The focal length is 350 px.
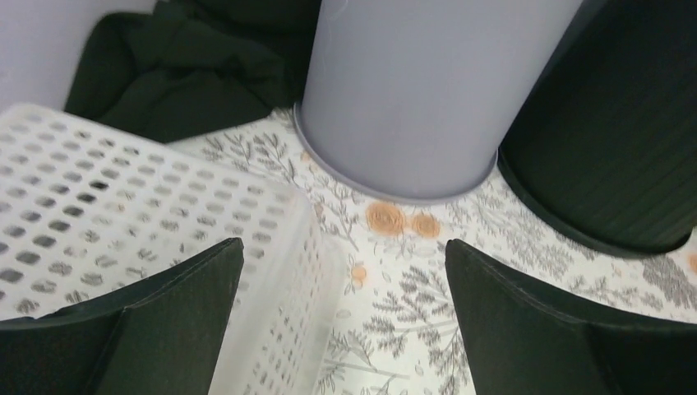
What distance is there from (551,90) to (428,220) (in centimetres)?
18.6

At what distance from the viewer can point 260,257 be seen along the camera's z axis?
19.1 centimetres

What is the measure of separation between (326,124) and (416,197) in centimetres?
11.5

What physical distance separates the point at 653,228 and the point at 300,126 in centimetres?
36.7

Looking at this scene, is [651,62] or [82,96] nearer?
[651,62]

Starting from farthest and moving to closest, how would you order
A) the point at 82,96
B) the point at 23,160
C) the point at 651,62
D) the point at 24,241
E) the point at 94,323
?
the point at 82,96 > the point at 651,62 > the point at 23,160 > the point at 24,241 > the point at 94,323

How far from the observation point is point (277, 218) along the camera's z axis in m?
0.206

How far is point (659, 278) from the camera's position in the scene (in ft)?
1.177

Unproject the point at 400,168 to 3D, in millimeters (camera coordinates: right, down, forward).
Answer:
(47, -31, 333)

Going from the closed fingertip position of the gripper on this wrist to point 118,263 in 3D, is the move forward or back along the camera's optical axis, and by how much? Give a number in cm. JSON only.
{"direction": "forward", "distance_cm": 2.2}

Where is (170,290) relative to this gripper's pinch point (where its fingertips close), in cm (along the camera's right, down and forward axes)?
(-4.4, 0.4, -5.9)

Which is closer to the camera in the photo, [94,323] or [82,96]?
[94,323]

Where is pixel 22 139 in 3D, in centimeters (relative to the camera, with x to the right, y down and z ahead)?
(-18.7, -3.5, 19.9)

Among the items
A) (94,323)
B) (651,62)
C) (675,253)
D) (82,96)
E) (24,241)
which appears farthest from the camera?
(675,253)

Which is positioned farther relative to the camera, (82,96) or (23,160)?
(82,96)

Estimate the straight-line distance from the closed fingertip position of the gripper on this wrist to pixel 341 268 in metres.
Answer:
0.152

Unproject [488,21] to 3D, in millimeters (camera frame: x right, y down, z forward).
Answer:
(97, -126, 245)

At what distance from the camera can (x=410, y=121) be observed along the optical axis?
0.304 metres

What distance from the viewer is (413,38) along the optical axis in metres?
0.260

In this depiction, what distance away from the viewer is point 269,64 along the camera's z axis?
0.358m

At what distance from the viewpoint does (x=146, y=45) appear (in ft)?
1.008

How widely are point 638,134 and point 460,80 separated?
16.5 centimetres

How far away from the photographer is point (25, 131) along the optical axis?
0.666ft

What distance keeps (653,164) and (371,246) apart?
253 mm

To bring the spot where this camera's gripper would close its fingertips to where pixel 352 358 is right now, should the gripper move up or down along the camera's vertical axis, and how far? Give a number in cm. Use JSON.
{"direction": "down", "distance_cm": 9.4}

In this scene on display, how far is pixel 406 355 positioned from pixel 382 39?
0.788ft

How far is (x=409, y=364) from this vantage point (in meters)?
0.258
